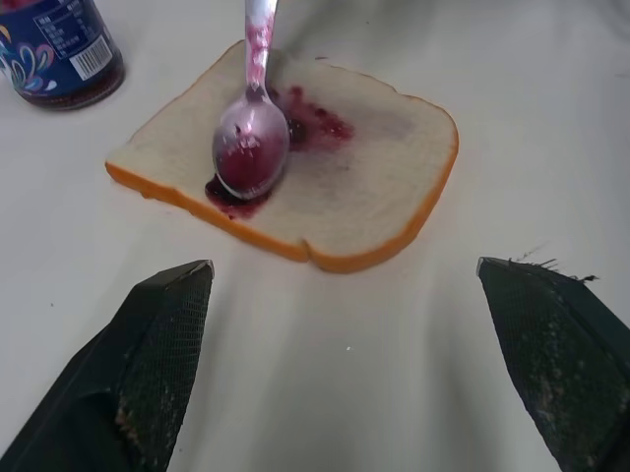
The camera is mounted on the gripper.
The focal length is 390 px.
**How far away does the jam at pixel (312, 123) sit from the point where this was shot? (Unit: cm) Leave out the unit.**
18.3

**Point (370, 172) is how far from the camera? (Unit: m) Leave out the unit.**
0.169

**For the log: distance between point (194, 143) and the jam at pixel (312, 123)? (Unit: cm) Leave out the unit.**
5.6

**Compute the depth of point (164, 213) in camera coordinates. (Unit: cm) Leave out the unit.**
17.2

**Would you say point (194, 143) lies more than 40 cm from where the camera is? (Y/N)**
N

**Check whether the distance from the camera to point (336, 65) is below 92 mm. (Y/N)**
N

